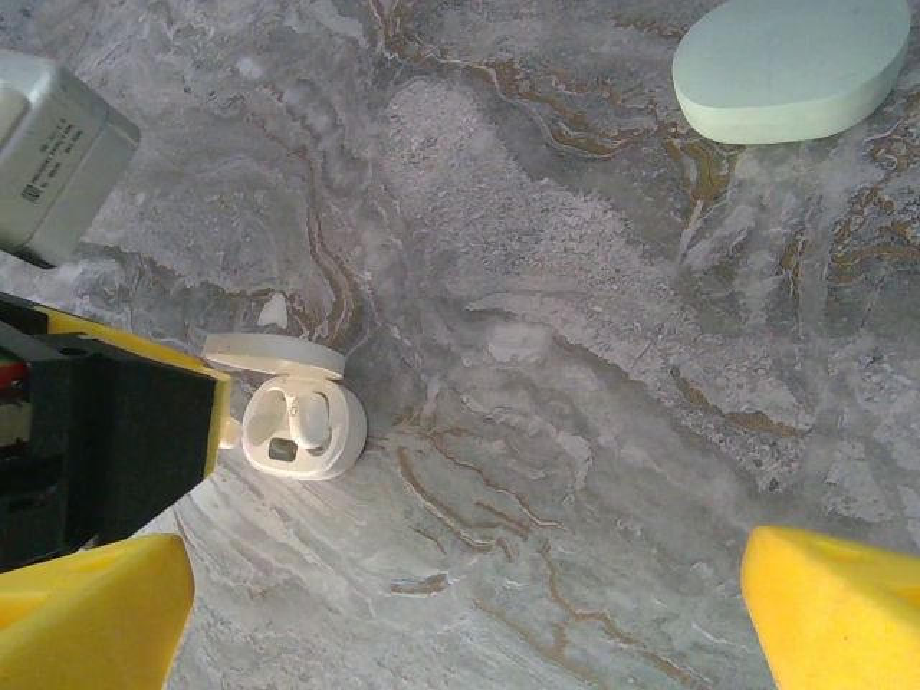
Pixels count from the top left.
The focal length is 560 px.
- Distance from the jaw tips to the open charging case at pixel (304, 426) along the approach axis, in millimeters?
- 110mm
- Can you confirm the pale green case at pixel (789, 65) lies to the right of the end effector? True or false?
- true
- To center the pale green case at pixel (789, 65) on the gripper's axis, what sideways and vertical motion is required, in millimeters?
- right 91mm; up 77mm
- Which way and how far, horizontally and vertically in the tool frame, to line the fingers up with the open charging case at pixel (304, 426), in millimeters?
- left 60mm; down 46mm
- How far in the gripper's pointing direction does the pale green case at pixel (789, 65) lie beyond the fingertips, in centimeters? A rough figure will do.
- 10cm
